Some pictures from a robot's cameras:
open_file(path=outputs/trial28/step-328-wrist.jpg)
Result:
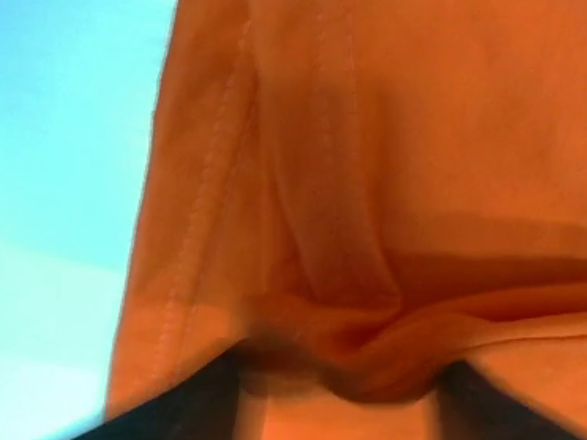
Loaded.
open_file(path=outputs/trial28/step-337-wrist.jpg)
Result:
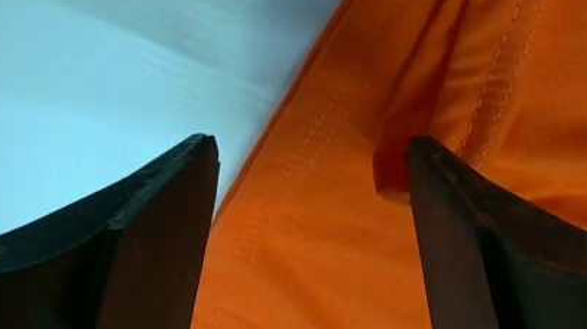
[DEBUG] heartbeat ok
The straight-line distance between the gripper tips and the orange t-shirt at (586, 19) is 7.8 centimeters.
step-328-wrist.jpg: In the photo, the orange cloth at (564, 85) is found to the right of the gripper.
